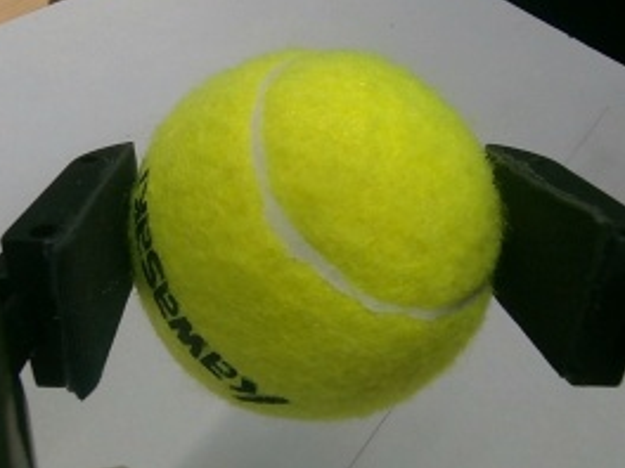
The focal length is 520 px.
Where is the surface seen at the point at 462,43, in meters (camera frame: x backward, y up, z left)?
(-0.375, 0.137, -0.107)

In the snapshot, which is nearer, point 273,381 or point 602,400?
point 273,381

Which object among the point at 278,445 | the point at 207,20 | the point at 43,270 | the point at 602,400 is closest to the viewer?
the point at 43,270

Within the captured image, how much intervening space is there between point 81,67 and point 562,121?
11.88 inches

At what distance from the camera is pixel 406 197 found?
0.082 m

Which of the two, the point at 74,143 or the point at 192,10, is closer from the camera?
the point at 74,143

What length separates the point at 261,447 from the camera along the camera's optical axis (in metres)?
0.191

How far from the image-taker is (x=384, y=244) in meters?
0.080

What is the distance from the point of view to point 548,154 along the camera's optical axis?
0.325 meters

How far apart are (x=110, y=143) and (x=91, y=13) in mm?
112

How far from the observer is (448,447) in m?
0.208

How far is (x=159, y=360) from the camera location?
0.199 meters

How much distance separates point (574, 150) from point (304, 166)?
30.5 cm

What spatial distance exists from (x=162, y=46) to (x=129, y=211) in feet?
0.789

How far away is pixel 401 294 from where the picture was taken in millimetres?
82

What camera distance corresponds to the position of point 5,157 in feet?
0.777

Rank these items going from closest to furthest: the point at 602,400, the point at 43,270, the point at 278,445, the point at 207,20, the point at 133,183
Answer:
the point at 43,270 < the point at 133,183 < the point at 278,445 < the point at 602,400 < the point at 207,20

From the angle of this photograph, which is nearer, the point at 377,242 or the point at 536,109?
the point at 377,242

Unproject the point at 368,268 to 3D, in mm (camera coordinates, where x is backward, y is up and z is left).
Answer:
(-79, -5, -8)

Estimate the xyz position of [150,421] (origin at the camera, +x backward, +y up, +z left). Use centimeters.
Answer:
(-18.6, -6.9, 6.0)

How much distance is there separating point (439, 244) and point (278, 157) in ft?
0.096

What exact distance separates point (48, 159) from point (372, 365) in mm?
218

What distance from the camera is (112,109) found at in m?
0.268
